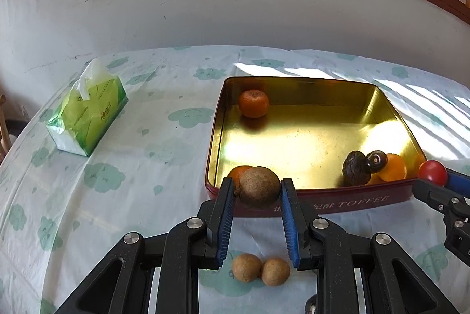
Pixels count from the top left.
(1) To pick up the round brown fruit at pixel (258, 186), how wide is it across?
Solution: about 2.3 cm
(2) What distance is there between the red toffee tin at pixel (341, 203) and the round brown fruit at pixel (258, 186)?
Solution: about 10.9 cm
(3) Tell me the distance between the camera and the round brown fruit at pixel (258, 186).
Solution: about 11.0 cm
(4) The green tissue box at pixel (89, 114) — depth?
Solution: about 23.2 cm
